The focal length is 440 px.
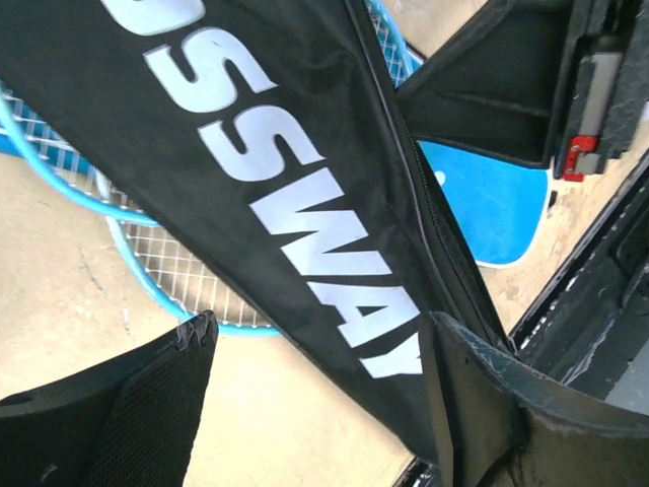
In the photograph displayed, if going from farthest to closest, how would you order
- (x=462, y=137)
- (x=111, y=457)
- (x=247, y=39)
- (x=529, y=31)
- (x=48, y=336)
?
1. (x=48, y=336)
2. (x=247, y=39)
3. (x=462, y=137)
4. (x=529, y=31)
5. (x=111, y=457)

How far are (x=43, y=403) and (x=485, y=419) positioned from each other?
0.278ft

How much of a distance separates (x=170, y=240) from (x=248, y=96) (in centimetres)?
10.8

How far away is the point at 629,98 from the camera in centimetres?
13.5

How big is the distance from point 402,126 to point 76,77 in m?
0.17

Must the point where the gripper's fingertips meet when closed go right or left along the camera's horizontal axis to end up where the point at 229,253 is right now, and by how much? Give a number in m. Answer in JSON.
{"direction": "left", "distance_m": 0.055}

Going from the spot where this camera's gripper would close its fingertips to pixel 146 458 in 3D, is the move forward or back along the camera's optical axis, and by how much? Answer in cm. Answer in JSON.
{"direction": "back", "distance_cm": 5.1}

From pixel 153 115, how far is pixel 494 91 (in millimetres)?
166

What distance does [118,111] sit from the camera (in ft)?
0.75

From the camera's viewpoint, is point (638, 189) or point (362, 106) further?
point (638, 189)

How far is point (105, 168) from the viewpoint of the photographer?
0.23 meters

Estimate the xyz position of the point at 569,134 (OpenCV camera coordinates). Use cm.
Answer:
(8.8, -3.9, 15.1)

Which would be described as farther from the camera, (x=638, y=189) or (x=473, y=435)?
(x=638, y=189)

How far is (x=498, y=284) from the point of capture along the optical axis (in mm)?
353

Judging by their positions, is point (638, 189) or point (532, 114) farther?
point (638, 189)

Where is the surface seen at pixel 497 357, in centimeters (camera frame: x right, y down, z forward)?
(4.2, 2.8, 10.3)

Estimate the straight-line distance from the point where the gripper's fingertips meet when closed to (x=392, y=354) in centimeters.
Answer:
13.3

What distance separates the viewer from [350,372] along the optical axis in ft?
0.91

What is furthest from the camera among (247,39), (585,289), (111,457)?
(585,289)

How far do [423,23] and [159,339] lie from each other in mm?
292

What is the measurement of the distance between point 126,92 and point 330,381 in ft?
0.74

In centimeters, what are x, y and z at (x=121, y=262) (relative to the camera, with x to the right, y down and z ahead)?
(-12.3, 1.1, 27.2)

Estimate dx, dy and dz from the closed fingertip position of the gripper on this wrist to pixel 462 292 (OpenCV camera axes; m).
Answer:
(0.072, -0.001, 0.077)

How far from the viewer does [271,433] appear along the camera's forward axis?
0.31m

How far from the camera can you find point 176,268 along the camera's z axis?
0.28 m

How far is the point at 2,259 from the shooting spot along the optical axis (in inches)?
10.01

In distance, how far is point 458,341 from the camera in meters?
0.12
